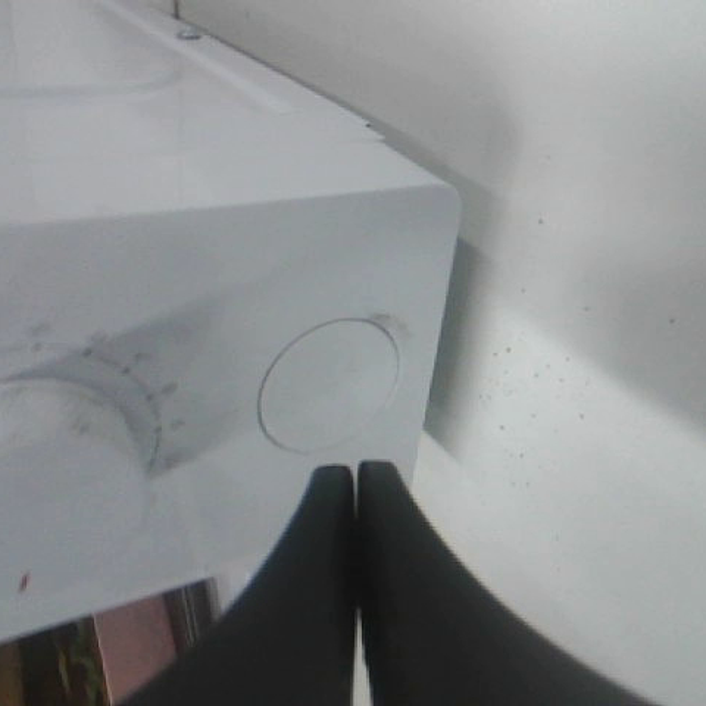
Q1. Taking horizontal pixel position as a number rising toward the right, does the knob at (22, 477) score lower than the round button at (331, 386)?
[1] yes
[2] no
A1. 1

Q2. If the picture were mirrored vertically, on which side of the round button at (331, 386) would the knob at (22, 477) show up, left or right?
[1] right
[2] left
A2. 2

